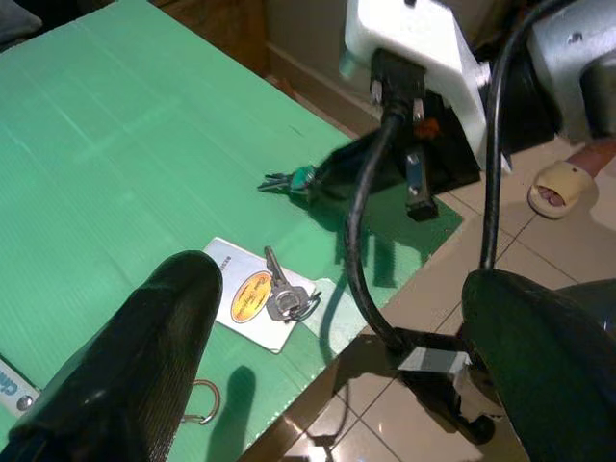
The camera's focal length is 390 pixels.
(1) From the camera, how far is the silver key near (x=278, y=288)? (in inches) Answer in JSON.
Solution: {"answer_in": 10}
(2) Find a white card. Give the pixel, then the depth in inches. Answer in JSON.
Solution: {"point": [253, 294], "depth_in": 10}
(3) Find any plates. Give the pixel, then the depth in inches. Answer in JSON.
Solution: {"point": null, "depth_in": null}
